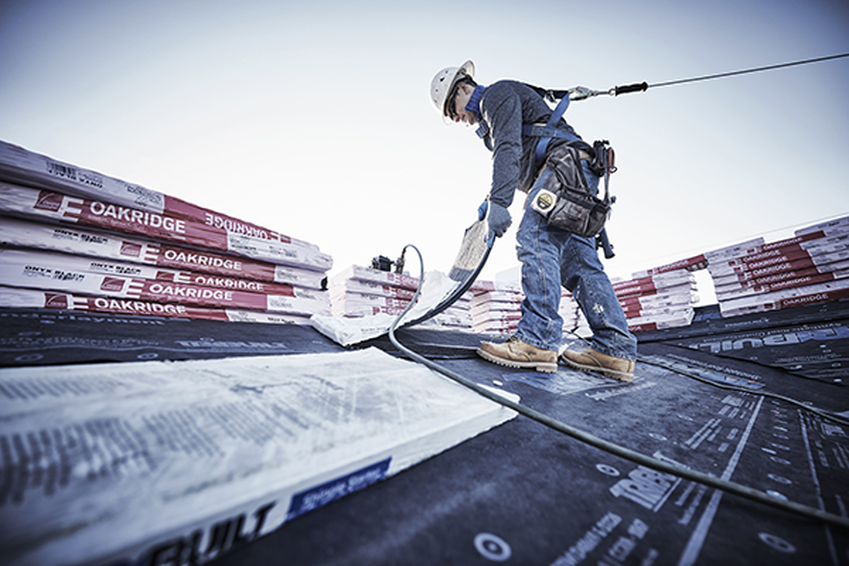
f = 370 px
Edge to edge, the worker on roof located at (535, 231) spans 0.5 m.
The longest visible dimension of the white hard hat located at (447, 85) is 0.3 m.
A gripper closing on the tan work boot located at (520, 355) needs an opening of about 0.1 m.
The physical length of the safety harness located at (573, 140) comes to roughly 0.8 m.
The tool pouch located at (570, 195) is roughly 0.3 m across.
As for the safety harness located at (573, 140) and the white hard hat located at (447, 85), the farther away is the white hard hat.
